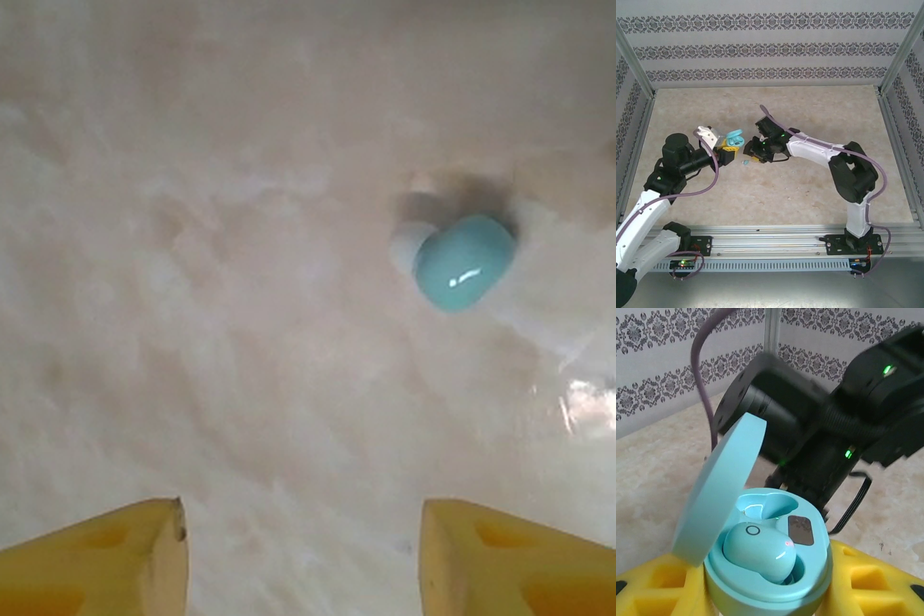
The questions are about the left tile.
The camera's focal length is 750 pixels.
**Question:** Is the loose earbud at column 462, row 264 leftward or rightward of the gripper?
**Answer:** right

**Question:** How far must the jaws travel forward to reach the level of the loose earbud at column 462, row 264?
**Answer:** 6.2 centimeters

